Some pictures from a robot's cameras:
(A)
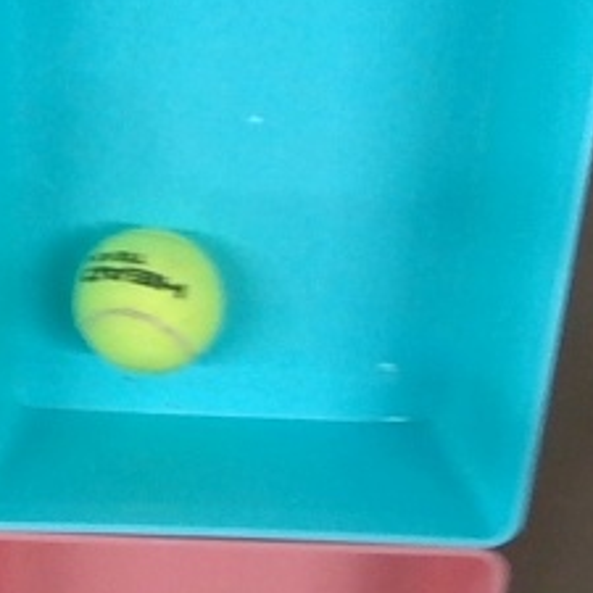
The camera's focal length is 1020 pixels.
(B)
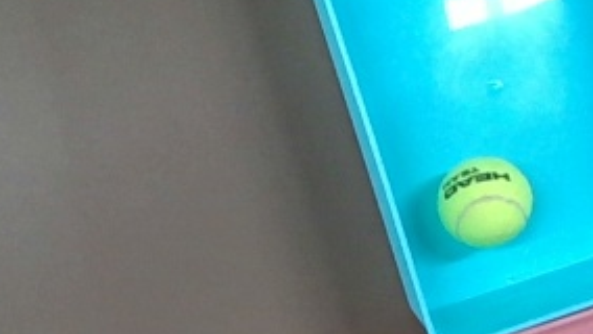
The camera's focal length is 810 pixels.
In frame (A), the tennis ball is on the left.
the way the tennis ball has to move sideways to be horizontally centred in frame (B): left.
